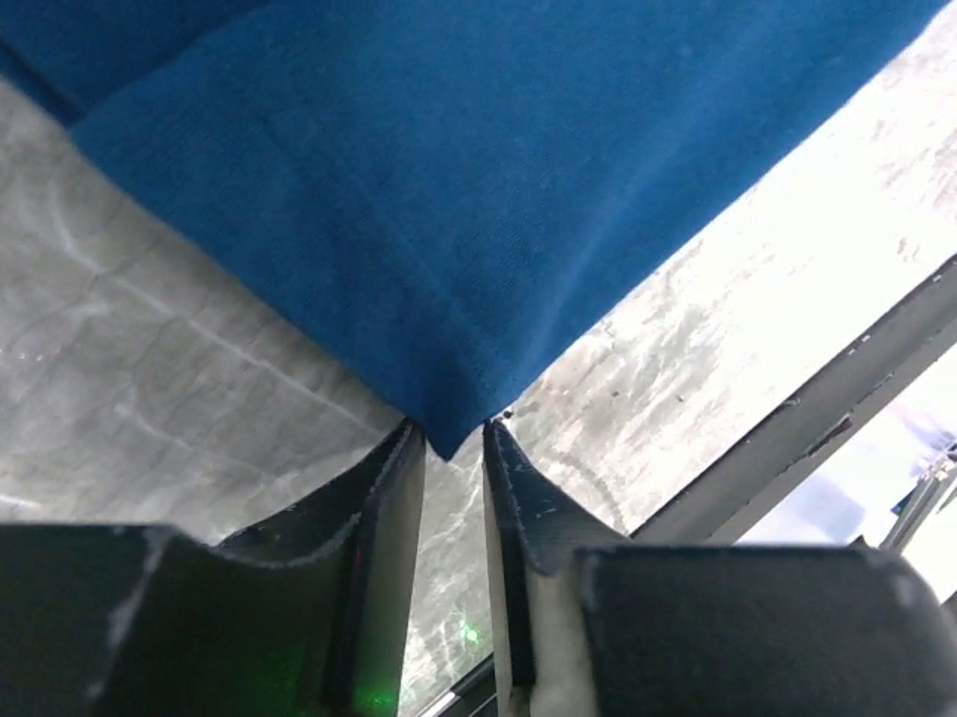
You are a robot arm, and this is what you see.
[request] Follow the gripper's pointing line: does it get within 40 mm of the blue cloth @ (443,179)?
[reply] No.
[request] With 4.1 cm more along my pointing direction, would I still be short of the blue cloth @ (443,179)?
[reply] No.
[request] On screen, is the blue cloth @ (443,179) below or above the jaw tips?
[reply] Above.
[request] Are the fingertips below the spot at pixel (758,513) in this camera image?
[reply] No.
